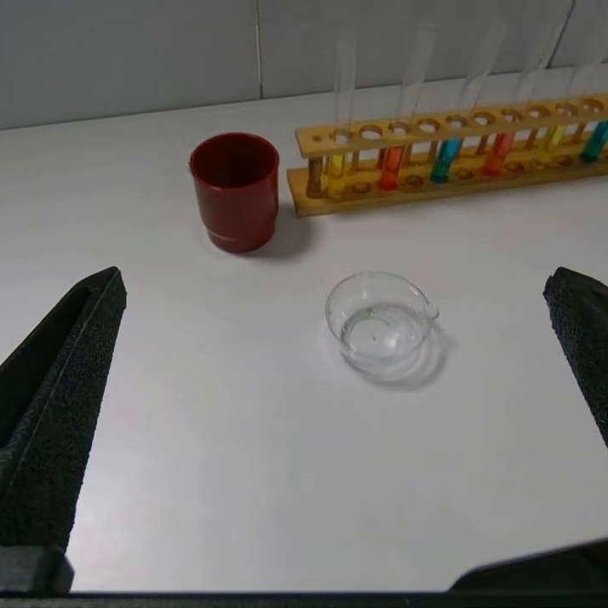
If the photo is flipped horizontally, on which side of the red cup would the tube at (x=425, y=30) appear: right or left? left
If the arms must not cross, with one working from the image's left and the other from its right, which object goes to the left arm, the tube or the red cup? the red cup
